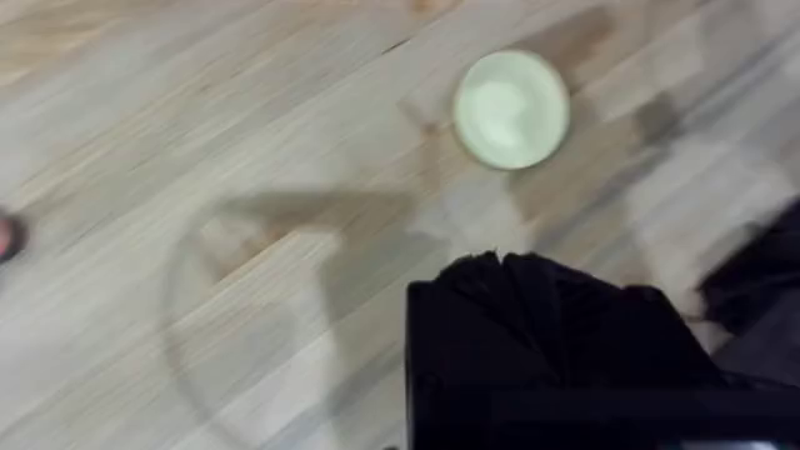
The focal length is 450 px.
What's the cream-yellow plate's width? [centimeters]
11.8 centimeters

